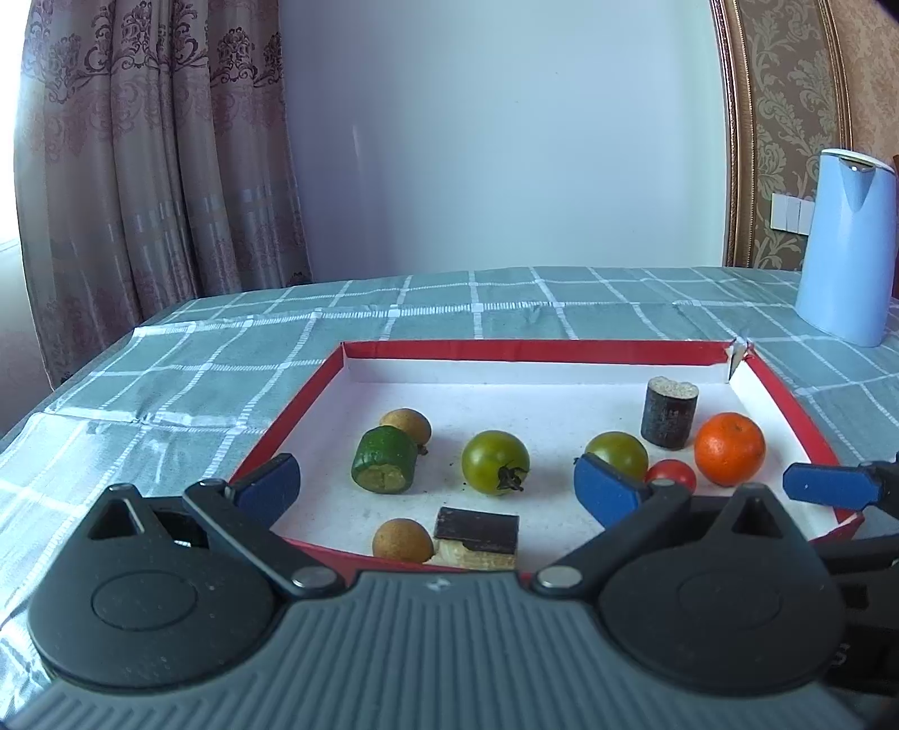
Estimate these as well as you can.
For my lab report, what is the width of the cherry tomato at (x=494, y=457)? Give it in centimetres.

3.4 centimetres

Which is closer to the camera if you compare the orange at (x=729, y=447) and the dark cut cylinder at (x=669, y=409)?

The orange

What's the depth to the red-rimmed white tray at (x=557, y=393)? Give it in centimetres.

29.2 centimetres

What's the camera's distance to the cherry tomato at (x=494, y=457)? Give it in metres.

0.198 metres

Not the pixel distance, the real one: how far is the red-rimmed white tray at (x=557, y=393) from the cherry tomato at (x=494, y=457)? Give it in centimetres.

11.3 centimetres

